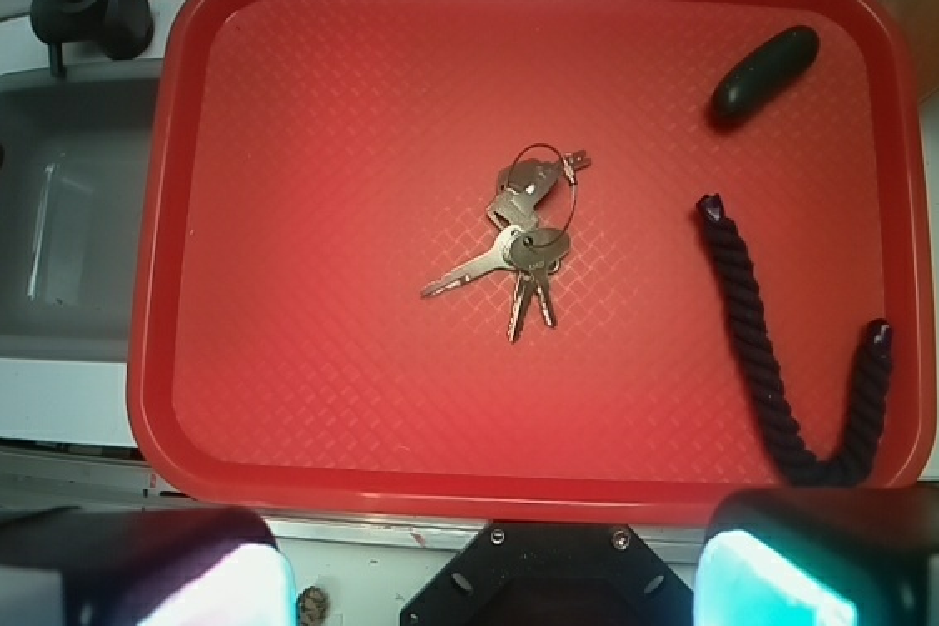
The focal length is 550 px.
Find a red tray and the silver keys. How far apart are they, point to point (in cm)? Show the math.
Red tray: at (307, 387), depth ≈ 28.6 cm
Silver keys: at (520, 243), depth ≈ 28.9 cm
Offset across the image ≈ 13.4 cm
Depth offset = 28.9 - 28.6 = 0.3 cm
Total distance = √(offset across the image² + depth offset²) = √(13.4² + 0.3²) = 13.4 cm
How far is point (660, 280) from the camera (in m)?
0.290
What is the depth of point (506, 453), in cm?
28.2
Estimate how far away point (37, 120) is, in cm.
31.1
